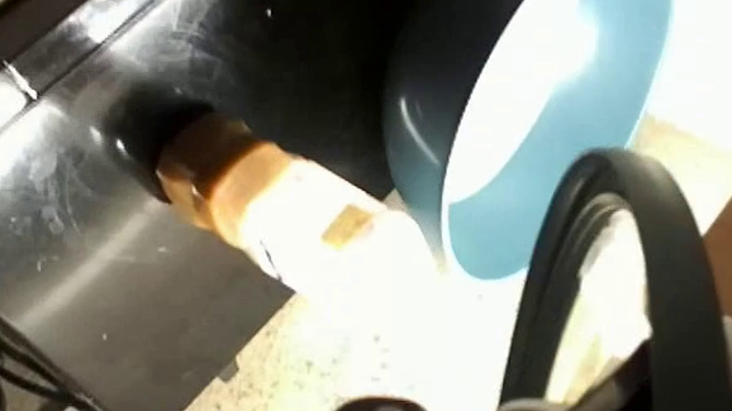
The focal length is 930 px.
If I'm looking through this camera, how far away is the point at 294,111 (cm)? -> 66.7 cm
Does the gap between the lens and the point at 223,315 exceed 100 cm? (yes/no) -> no
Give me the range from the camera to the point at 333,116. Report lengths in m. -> 0.701 m
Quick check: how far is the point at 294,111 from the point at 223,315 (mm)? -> 162 mm
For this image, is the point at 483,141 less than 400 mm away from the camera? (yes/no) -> no
